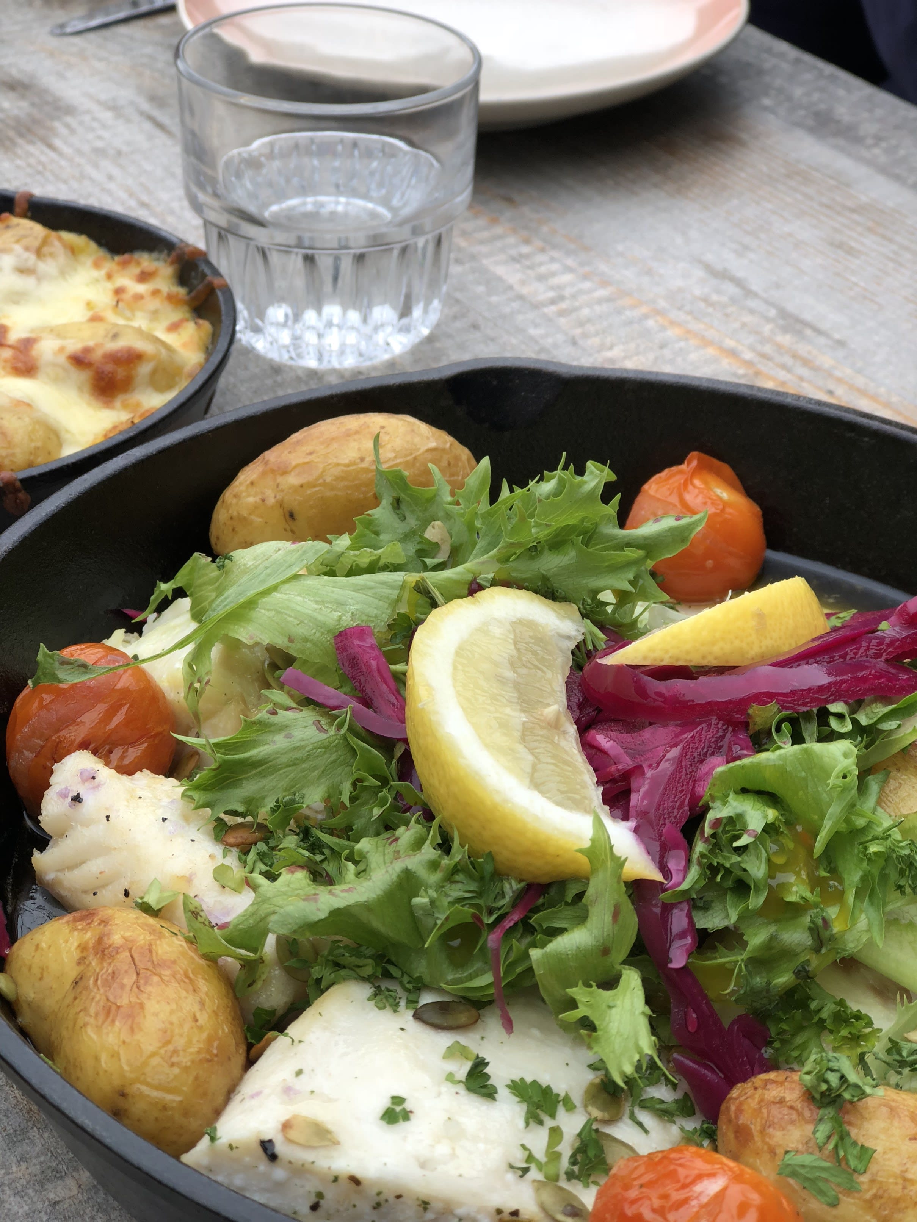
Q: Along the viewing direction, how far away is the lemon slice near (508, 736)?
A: It's roughly 33.0 cm from the lens.
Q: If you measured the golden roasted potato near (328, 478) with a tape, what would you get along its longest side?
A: It's 5.7 cm long.
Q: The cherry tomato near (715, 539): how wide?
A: About 3.2 cm across.
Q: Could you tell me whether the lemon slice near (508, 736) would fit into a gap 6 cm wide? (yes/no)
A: yes
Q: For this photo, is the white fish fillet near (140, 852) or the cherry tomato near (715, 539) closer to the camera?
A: The closer one is the white fish fillet.
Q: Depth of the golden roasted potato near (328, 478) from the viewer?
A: Estimated at 40.4 cm.
